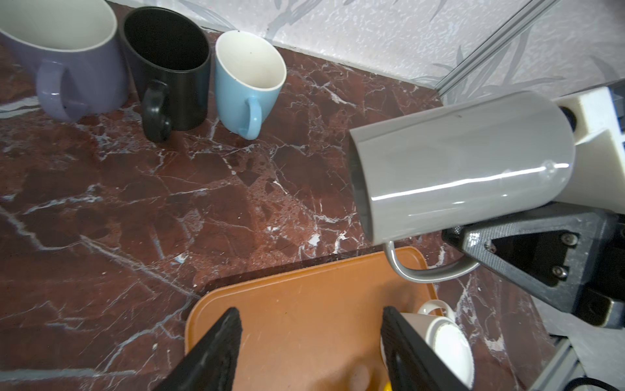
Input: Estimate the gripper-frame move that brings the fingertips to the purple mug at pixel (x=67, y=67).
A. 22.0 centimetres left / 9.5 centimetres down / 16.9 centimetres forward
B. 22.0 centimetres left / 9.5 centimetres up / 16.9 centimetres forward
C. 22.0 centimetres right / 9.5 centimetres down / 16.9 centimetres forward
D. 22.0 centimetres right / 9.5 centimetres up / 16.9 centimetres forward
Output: B
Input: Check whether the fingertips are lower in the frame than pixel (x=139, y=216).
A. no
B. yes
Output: B
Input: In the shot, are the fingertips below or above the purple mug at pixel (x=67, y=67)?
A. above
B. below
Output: B
